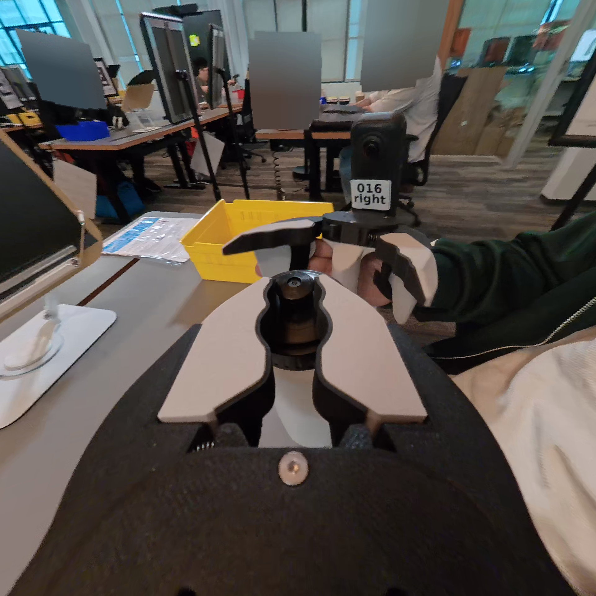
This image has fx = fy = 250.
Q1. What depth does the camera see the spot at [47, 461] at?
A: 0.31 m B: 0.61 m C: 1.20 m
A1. A

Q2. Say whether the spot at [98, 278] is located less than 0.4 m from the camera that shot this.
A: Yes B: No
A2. B

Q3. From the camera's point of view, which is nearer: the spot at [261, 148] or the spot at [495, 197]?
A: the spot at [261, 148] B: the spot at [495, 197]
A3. B

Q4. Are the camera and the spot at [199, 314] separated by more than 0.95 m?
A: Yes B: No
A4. B

